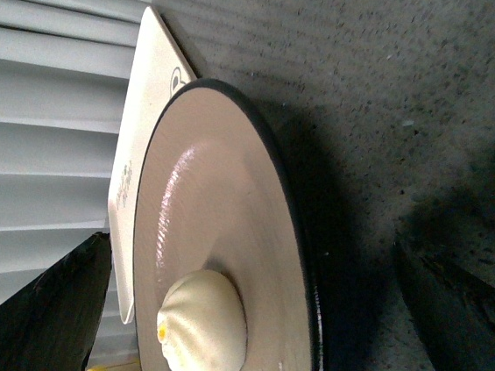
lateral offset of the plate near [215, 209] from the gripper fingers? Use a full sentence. The lateral shift required before the jaws line up with the plate near [215, 209] is 0.8 cm left.
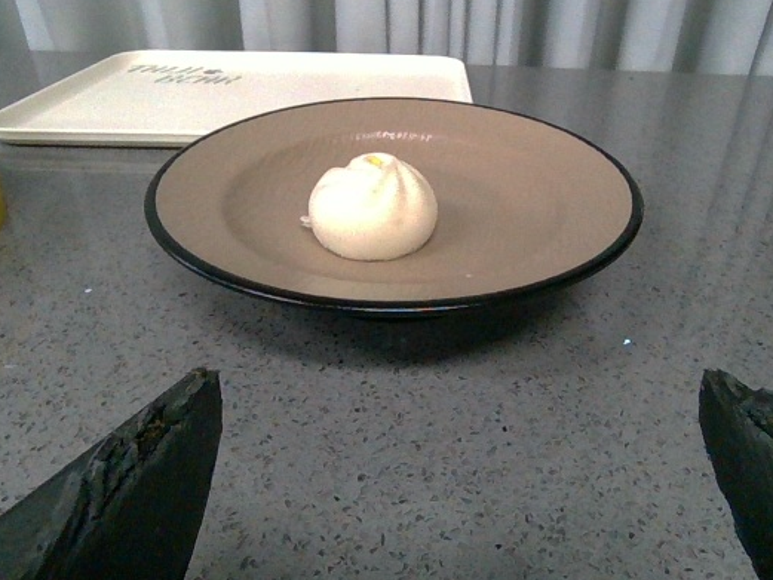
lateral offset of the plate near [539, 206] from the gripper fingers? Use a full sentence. The lateral shift required before the jaws line up with the plate near [539, 206] is 6.2 cm right.
